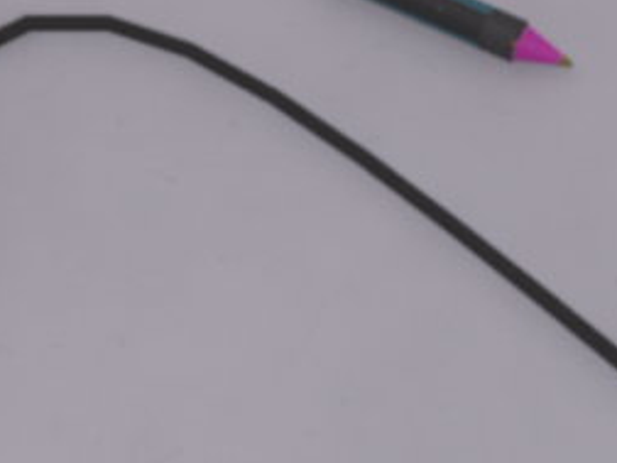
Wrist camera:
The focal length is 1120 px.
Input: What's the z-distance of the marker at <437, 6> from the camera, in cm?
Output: Looking through the camera, the marker at <437, 6> is about 36.5 centimeters away.
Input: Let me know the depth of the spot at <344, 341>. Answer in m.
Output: The spot at <344, 341> has a depth from the camera of 0.328 meters.
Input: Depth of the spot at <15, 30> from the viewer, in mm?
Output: The depth of the spot at <15, 30> is 370 millimeters.
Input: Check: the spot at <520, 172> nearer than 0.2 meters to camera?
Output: No.
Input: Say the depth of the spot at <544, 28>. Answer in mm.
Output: From the viewpoint of this photo, the spot at <544, 28> is 376 millimeters away.
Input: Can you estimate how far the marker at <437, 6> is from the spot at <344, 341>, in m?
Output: Measured point to point, the spot at <344, 341> and the marker at <437, 6> are 0.114 meters apart.
